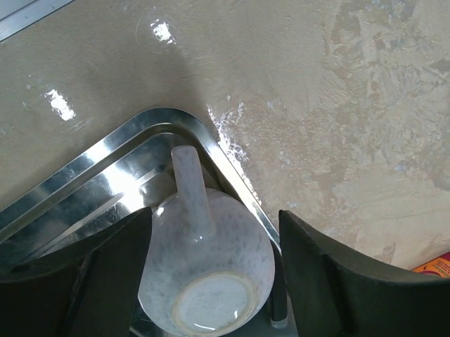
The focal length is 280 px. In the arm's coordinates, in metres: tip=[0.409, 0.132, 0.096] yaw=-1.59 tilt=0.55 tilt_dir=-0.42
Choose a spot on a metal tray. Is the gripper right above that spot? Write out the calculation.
Metal tray: pixel (122, 175)
Spot straight below the gripper: (211, 207)
Gap right in the picture ~ -0.055 m
Gap up in the picture ~ -0.002 m
Picture right, in the arm's axes = (cos(yaw), sin(yaw)) = (cos(-1.59), sin(-1.59)) = (-0.019, -1.000)
Picture up, in the arm's axes = (-sin(yaw), cos(yaw)) = (1.000, -0.019)
Move = gap right * picture right + gap up * picture up = -0.055 * (-0.019, -1.000) + (-0.002) * (1.000, -0.019) = (-0.001, 0.055) m
Goal = tip + move = (0.409, 0.132) + (-0.001, 0.055) = (0.408, 0.187) m
Length of the move = sqrt((-0.001)**2 + 0.055**2) = 0.055 m
Lined up (within 0.02 m)? 0.055 >= 0.02, so no
